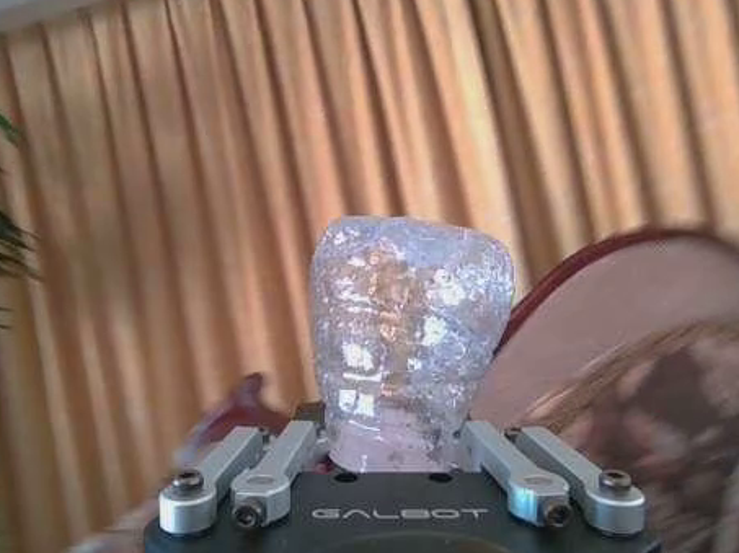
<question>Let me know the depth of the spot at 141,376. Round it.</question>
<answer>~8 ft</answer>
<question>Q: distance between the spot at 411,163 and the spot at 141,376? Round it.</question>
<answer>~4 ft</answer>
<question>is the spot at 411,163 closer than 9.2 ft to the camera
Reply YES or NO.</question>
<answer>YES</answer>
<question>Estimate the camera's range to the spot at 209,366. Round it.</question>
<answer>~8 ft</answer>
